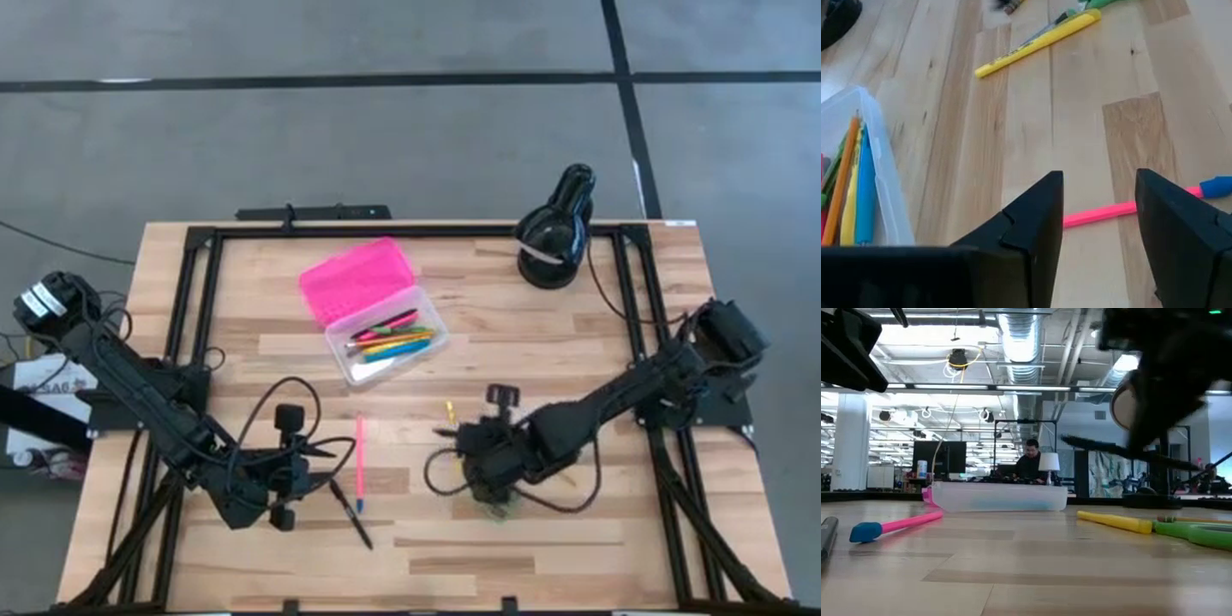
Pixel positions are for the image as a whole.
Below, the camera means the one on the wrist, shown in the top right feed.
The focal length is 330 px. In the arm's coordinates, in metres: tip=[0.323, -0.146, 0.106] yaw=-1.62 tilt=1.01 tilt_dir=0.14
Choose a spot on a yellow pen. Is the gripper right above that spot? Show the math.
Yellow pen: at (1033, 42)
Where the gripper would land: (1143, 267)
Offset right in the picture ≈ -0.080 m
Offset up in the picture ≈ 0.213 m
Picture right, in the arm's axes = (cos(yaw), sin(yaw)) = (cos(-1.62), sin(-1.62)) = (-0.049, -0.999)
Picture up, in the arm's axes = (-sin(yaw), cos(yaw)) = (0.999, -0.049)
Move = offset right × picture right + offset up × picture up = -0.080 × (-0.049, -0.999) + 0.213 × (0.999, -0.049) = (0.217, 0.069) m
New position = tip + move = (0.323, -0.146) + (0.217, 0.069) = (0.540, -0.077) m
Distance to move = √(0.217² + 0.069²) = 0.228 m
Lined up (within 0.02 m)? 0.228 ≥ 0.02, so no
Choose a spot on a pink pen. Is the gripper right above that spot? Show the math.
Pink pen: at (1125, 209)
Where the gripper would land: (1143, 267)
Offset right in the picture ≈ -0.007 m
Offset up in the picture ≈ 0.036 m
Picture right, in the arm's axes = (cos(yaw), sin(yaw)) = (cos(-1.62), sin(-1.62)) = (-0.049, -0.999)
Picture up, in the arm's axes = (-sin(yaw), cos(yaw)) = (0.999, -0.049)
Move = offset right × picture right + offset up × picture up = -0.007 × (-0.049, -0.999) + 0.036 × (0.999, -0.049) = (0.036, 0.005) m
New position = tip + move = (0.323, -0.146) + (0.036, 0.005) = (0.359, -0.141) m
Distance to move = √(0.036² + 0.005²) = 0.036 m
Lined up (within 0.02 m)? 0.036 ≥ 0.02, so no
